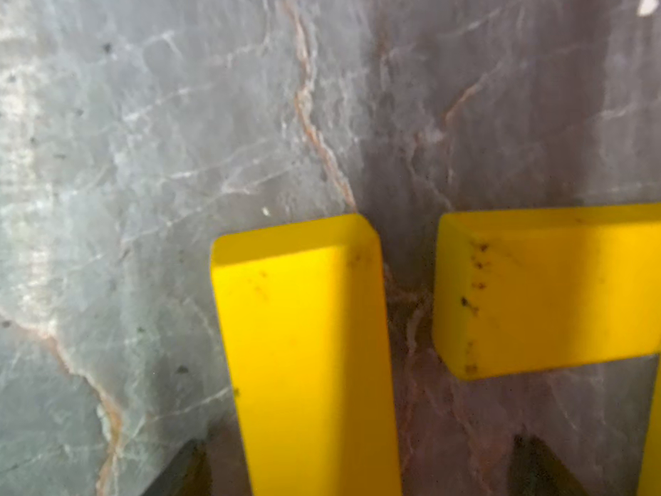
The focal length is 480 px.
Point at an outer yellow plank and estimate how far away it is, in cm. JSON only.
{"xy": [300, 275], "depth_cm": 8.3}
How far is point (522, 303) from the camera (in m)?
0.095
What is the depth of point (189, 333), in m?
0.096
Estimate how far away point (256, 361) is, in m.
0.084
